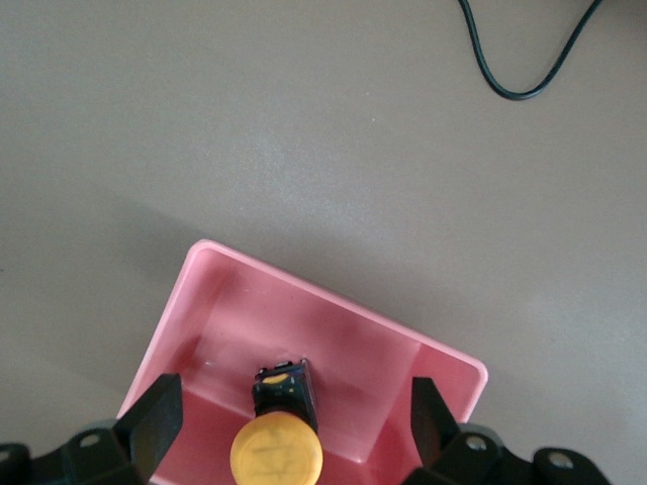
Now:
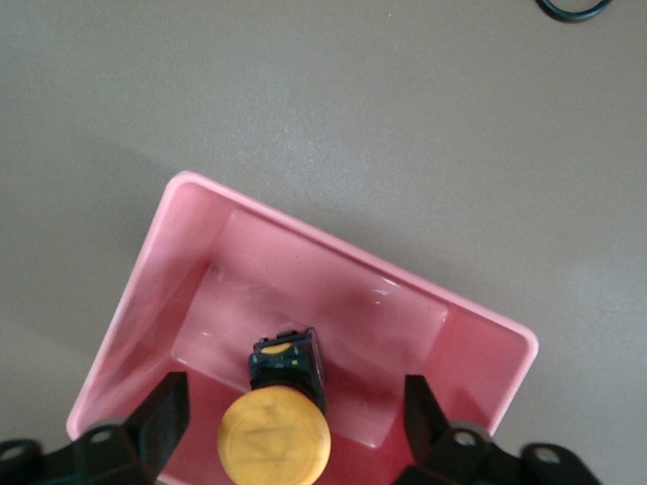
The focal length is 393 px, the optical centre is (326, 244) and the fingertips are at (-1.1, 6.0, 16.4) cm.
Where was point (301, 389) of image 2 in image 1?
[298, 413]
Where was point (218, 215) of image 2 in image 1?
[226, 269]
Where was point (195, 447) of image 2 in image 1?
[208, 465]
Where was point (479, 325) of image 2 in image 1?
[444, 359]
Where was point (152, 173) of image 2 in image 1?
[165, 226]
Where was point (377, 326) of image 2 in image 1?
[360, 355]
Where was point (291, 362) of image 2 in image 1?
[288, 390]
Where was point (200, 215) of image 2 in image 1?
[212, 270]
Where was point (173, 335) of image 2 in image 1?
[185, 366]
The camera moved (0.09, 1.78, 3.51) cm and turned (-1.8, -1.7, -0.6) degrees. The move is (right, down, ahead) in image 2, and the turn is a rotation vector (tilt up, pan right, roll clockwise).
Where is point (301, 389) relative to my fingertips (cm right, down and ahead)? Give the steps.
Same point in image 1: (298, 413)
Lens distortion: small
With the camera's turn undone = (298, 413) rotated by (1.8, 1.7, 0.6) degrees = (308, 398)
Disparity in y = 398 - 389 = 9 px, too small to triangulate
Estimated depth ≈ 14.6 cm
Right of the camera = (x - centre x) × depth / focal length = (301 - 326) × 14.6 / 393 = -0.9 cm
Down from the camera = (y - centre y) × depth / focal length = (389 - 244) × 14.6 / 393 = 5.4 cm
Offset = (right, down, depth) - fingertips = (-0.9, 5.4, 14.6) - (-1.1, 6.0, 16.4) = (0.2, -0.6, -1.8) cm
Between the fingers? yes
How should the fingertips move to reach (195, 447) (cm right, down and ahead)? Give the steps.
Same point in image 1: (208, 465)
Lens distortion: small
With the camera's turn undone = (208, 465) rotated by (1.8, 1.7, 0.6) degrees = (220, 446)
Disparity in x = 220 - 195 = 25 px
Pixels from centre = 220 - 326 = -106 px
Depth = (focal length × move right - pixels from centre × move ahead) / disparity = (393 × 0.09 - (-106) × 3.51) / 25 = (35.37 - (-372.06)) / 25 = 407.43 / 25 = 16.3 cm
Right of the camera = (x - centre x) × depth / focal length = (195 - 326) × 16.3 / 393 = -5.4 cm
Down from the camera = (y - centre y) × depth / focal length = (447 - 244) × 16.3 / 393 = 8.4 cm
Offset = (right, down, depth) - fingertips = (-5.4, 8.4, 16.3) - (-1.1, 6.0, 16.4) = (-4.3, 2.4, -0.1) cm
Between the fingers? no
